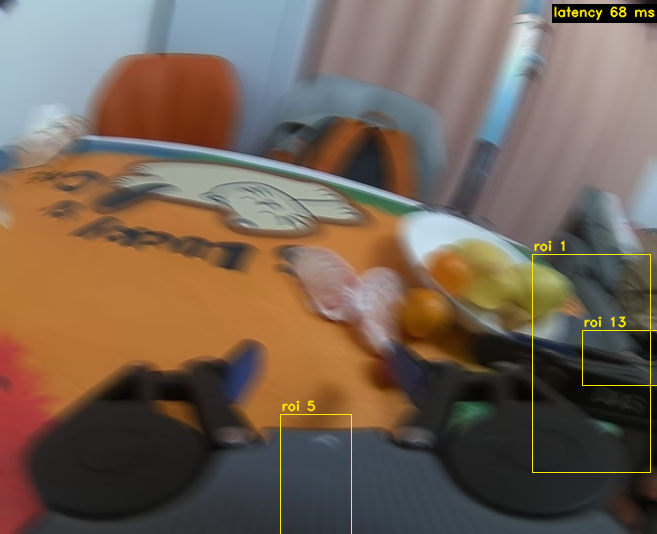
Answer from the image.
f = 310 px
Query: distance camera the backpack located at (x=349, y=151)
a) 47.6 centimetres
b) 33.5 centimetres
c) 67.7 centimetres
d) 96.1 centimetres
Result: c) 67.7 centimetres
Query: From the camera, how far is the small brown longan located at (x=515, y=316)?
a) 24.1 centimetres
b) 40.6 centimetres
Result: a) 24.1 centimetres
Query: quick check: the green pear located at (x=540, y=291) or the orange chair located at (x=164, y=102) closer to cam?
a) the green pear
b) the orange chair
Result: a) the green pear
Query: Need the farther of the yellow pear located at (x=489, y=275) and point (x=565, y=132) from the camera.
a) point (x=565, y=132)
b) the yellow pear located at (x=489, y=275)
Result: a) point (x=565, y=132)
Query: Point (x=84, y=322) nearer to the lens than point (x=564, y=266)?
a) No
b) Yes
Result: b) Yes
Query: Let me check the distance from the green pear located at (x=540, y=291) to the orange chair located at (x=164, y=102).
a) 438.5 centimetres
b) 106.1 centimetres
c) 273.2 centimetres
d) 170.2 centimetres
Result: b) 106.1 centimetres
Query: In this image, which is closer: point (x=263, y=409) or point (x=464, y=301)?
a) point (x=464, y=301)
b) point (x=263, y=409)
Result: b) point (x=263, y=409)
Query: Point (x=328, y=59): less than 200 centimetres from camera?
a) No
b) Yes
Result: b) Yes
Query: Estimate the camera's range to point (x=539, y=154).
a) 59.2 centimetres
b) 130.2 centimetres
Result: b) 130.2 centimetres
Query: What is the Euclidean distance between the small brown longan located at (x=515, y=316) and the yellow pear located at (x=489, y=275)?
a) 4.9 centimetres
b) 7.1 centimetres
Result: a) 4.9 centimetres
